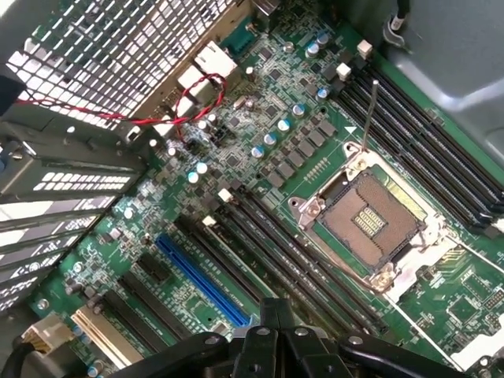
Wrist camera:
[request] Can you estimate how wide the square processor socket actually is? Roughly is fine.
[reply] 2 inches
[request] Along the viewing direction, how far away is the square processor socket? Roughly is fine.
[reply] 9 inches
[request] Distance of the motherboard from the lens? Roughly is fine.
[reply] 9 inches
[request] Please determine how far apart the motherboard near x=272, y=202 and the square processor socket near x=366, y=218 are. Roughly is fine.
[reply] 3 inches
